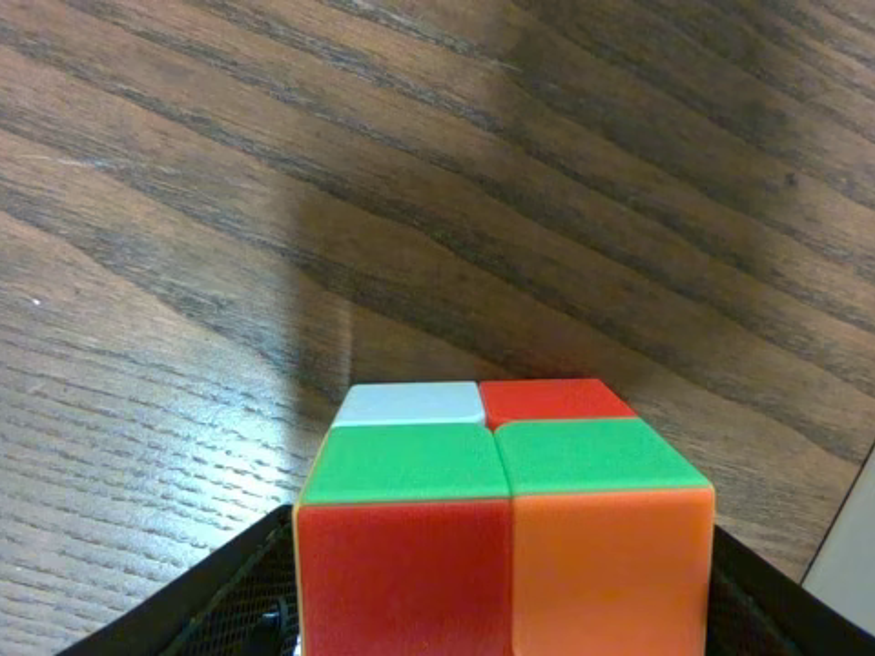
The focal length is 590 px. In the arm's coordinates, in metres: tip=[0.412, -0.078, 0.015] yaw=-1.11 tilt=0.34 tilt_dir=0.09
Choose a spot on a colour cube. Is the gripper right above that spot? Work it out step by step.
Colour cube: pixel (513, 540)
Spot straight below the gripper: (472, 538)
Error right in the picture ≈ 0.003 m
Error up in the picture ≈ 0.012 m
Picture right, in the arm's axes = (cos(yaw), sin(yaw)) = (cos(-1.11), sin(-1.11)) = (0.445, -0.896)
Picture up, in the arm's axes = (-sin(yaw), cos(yaw)) = (0.896, 0.445)
Move = error right · picture right + error up · picture up = 0.003 · (0.445, -0.896) + 0.012 · (0.896, 0.445) = (0.012, 0.003) m
New position = tip + move = (0.412, -0.078) + (0.012, 0.003) = (0.424, -0.075) m
Distance to move = √(0.012² + 0.003²) = 0.012 m
Lined up (within 0.02 m)? 0.012 < 0.02, so yes
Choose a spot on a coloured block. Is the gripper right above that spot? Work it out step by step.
Coloured block: pixel (576, 398)
Spot straight below the gripper: (472, 538)
Error right in the picture ≈ 0.020 m
Error up in the picture ≈ 0.020 m
Picture right, in the arm's axes = (cos(yaw), sin(yaw)) = (cos(-1.11), sin(-1.11)) = (0.445, -0.896)
Picture up, in the arm's axes = (-sin(yaw), cos(yaw)) = (0.896, 0.445)
Move = error right · picture right + error up · picture up = 0.020 · (0.445, -0.896) + 0.020 · (0.896, 0.445) = (0.027, -0.009) m
New position = tip + move = (0.412, -0.078) + (0.027, -0.009) = (0.439, -0.087) m
Distance to move = √(0.027² + (-0.009)²) = 0.028 m
Lined up (within 0.02 m)? 0.028 ≥ 0.02, so no
